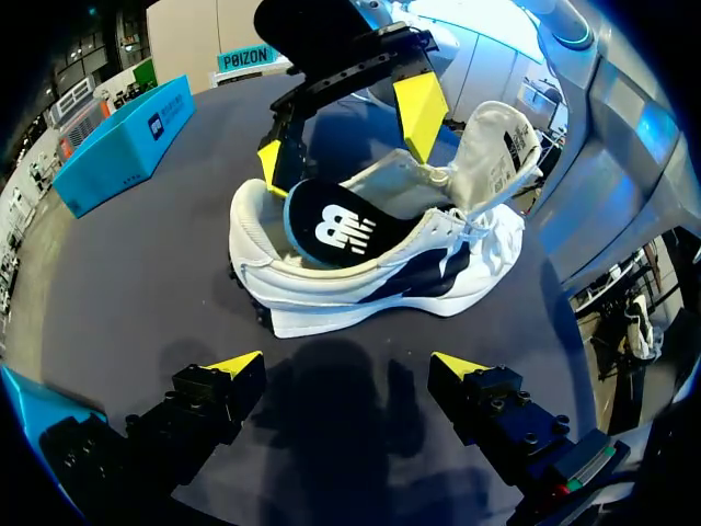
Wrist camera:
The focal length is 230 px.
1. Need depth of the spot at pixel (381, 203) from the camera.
roughly 6.9 in
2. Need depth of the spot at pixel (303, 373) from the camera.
roughly 7.0 in
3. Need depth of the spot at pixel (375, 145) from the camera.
roughly 13.9 in
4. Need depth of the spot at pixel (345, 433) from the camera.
roughly 6.0 in
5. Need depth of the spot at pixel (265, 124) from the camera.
roughly 15.1 in
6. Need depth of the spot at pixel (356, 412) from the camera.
roughly 6.4 in
